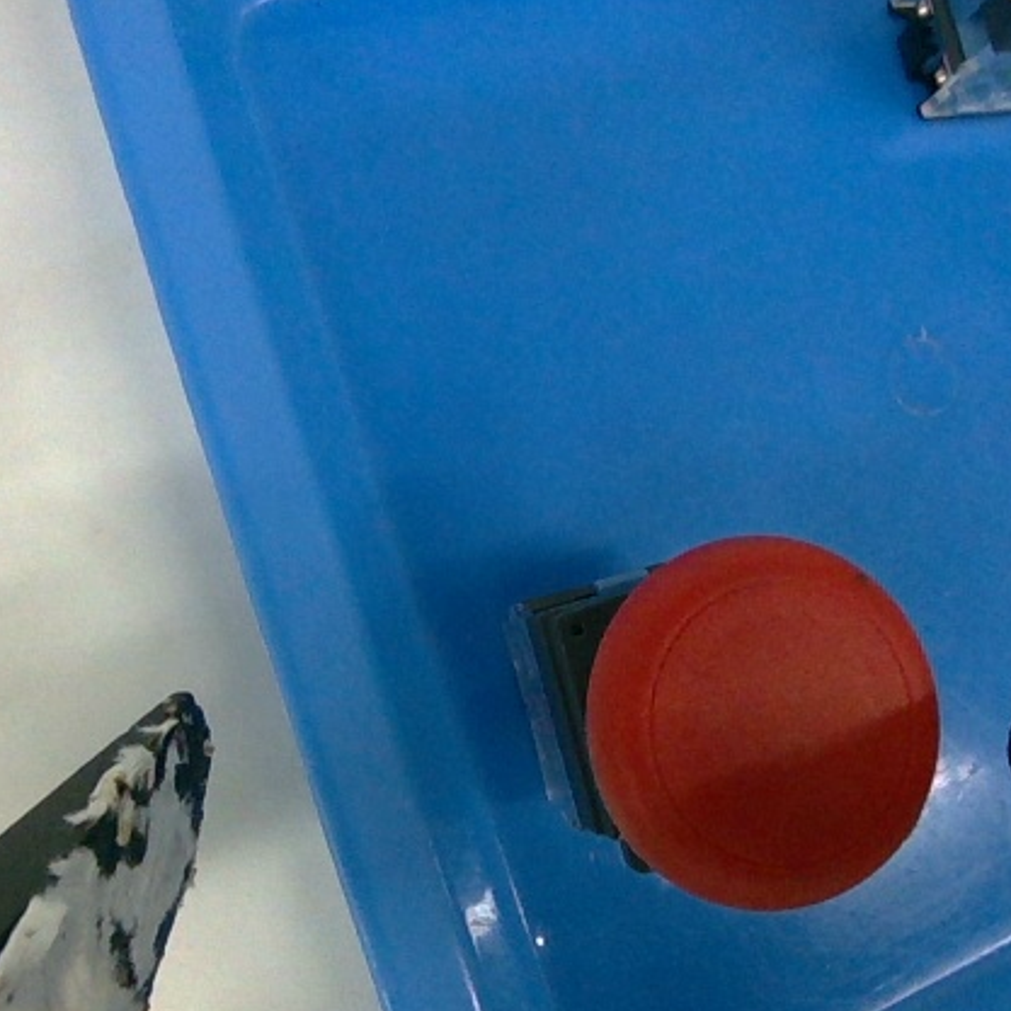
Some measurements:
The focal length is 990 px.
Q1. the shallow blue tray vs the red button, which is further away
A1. The shallow blue tray.

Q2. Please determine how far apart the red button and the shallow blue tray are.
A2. 4.1 inches.

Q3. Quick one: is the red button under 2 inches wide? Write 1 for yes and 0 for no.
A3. 1

